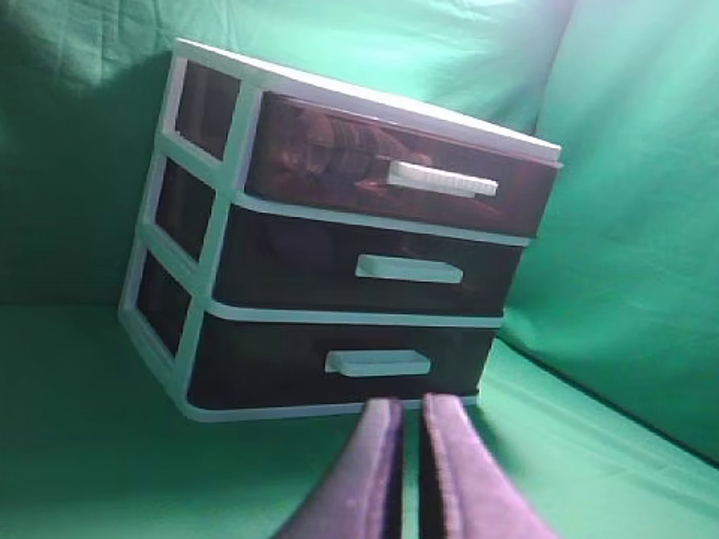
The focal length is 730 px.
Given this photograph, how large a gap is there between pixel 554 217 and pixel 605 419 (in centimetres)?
27.4

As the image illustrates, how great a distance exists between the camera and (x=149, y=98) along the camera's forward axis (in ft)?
2.424

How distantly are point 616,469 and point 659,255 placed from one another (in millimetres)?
262

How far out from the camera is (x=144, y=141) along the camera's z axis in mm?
751

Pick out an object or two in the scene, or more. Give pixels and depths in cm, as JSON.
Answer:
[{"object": "white bar handle", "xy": [444, 180], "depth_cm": 63.3}]

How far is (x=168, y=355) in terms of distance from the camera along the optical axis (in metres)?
0.661

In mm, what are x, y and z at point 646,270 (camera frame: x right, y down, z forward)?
(339, 1, 856)

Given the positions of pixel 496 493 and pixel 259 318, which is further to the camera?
pixel 259 318

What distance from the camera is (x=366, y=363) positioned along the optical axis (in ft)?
2.190

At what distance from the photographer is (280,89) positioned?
0.552 metres

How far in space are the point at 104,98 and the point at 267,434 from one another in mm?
356

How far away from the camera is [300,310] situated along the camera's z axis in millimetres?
629

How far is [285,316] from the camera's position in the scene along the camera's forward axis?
0.620 m

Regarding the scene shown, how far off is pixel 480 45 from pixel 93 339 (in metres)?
0.561

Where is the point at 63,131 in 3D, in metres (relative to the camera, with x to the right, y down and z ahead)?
(-0.276, -0.130, 0.711)

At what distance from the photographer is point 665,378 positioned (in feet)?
2.737

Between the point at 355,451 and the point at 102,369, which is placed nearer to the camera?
the point at 355,451

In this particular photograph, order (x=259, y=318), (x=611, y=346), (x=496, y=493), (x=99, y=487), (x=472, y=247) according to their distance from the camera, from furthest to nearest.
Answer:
1. (x=611, y=346)
2. (x=472, y=247)
3. (x=259, y=318)
4. (x=99, y=487)
5. (x=496, y=493)
